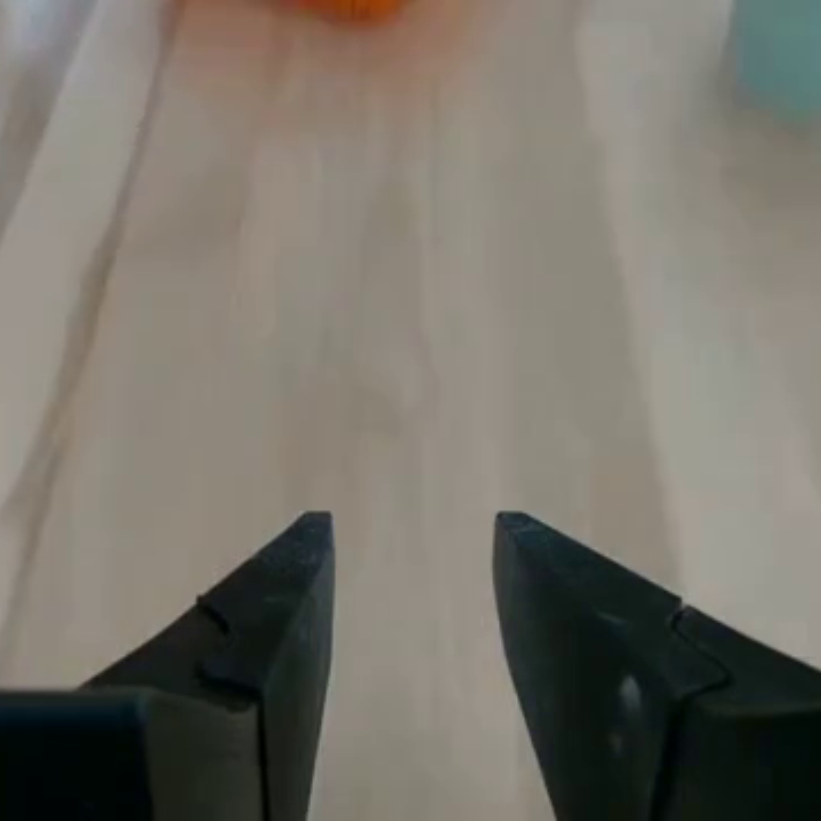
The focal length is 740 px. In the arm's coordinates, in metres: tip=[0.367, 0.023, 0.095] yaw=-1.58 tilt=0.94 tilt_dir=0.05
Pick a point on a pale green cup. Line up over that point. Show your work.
Pale green cup: at (819, 49)
Spot straight below the gripper: (405, 694)
Offset right in the picture: about 0.163 m
Offset up in the picture: about 0.221 m
Picture right, in the arm's axes = (cos(yaw), sin(yaw)) = (cos(-1.58), sin(-1.58)) = (-0.009, -1.000)
Picture up, in the arm's axes = (-sin(yaw), cos(yaw)) = (1.000, -0.009)
Move = offset right * picture right + offset up * picture up = 0.163 * (-0.009, -1.000) + 0.221 * (1.000, -0.009) = (0.220, -0.165) m
Goal = tip + move = (0.367, 0.023) + (0.220, -0.165) = (0.587, -0.142) m
Length of the move = sqrt(0.220^2 + (-0.165)^2) = 0.275 m
Lined up before the move (within 0.02 m)? 0.275 >= 0.02, so no
